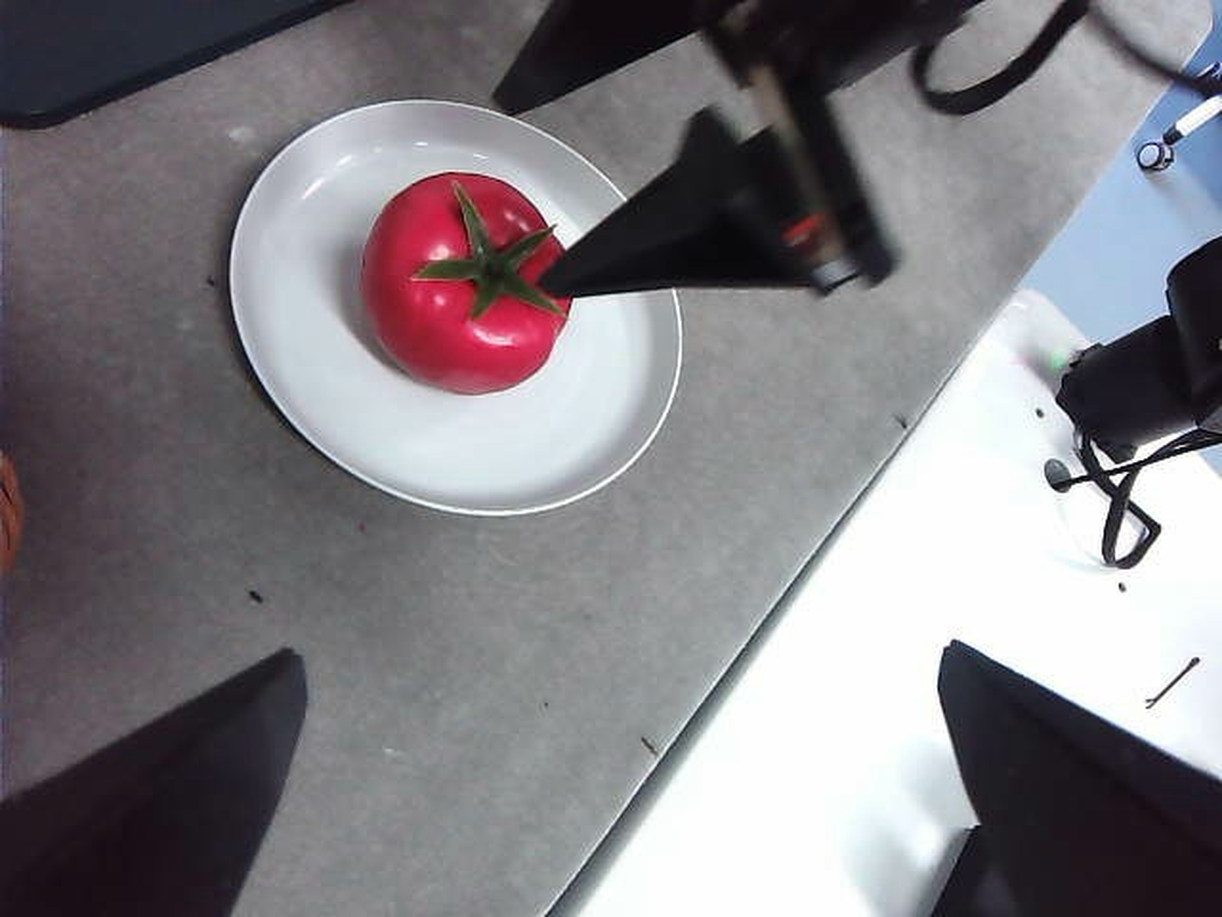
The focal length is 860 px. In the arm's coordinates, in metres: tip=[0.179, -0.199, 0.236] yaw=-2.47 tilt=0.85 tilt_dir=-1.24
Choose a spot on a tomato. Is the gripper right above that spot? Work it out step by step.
Tomato: at (461, 247)
Where the gripper would land: (414, 781)
Gap right in the image: about -0.011 m (as if seen from straight overhead; perspective puts the point's pixel right of the landing spot)
Gap up in the image: about 0.176 m
Image right, in the arm's axes = (cos(yaw), sin(yaw)) = (cos(-2.47), sin(-2.47)) = (-0.783, -0.622)
Image up, in the arm's axes = (-sin(yaw), cos(yaw)) = (0.622, -0.783)
Move = gap right * image right + gap up * image up = -0.011 * (-0.783, -0.622) + 0.176 * (0.622, -0.783) = (0.118, -0.131) m
New position = tip + move = (0.179, -0.199) + (0.118, -0.131) = (0.297, -0.330) m
Distance to move = sqrt(0.118^2 + (-0.131)^2) = 0.176 m
Lined up (within 0.02 m)? 0.176 >= 0.02, so no
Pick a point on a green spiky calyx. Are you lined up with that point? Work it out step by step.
Green spiky calyx: at (493, 268)
Where the gripper would land: (414, 781)
Gap right in the image: about 0.002 m
Gap up in the image: about 0.171 m
Image right, in the arm's axes = (cos(yaw), sin(yaw)) = (cos(-2.47), sin(-2.47)) = (-0.783, -0.622)
Image up, in the arm's axes = (-sin(yaw), cos(yaw)) = (0.622, -0.783)
Move = gap right * image right + gap up * image up = 0.002 * (-0.783, -0.622) + 0.171 * (0.622, -0.783) = (0.105, -0.135) m
New position = tip + move = (0.179, -0.199) + (0.105, -0.135) = (0.284, -0.334) m
Distance to move = sqrt(0.105^2 + (-0.135)^2) = 0.171 m
Lined up (within 0.02 m)? 0.171 >= 0.02, so no
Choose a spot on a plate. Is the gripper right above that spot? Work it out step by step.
Plate: at (531, 447)
Where the gripper would land: (414, 781)
Gap right in the image: about 0.034 m
Gap up in the image: about 0.131 m
Image right, in the arm's axes = (cos(yaw), sin(yaw)) = (cos(-2.47), sin(-2.47)) = (-0.783, -0.622)
Image up, in the arm's axes = (-sin(yaw), cos(yaw)) = (0.622, -0.783)
Move = gap right * image right + gap up * image up = 0.034 * (-0.783, -0.622) + 0.131 * (0.622, -0.783) = (0.055, -0.124) m
New position = tip + move = (0.179, -0.199) + (0.055, -0.124) = (0.234, -0.323) m
Distance to move = sqrt(0.055^2 + (-0.124)^2) = 0.136 m
Lined up (within 0.02 m)? 0.136 >= 0.02, so no
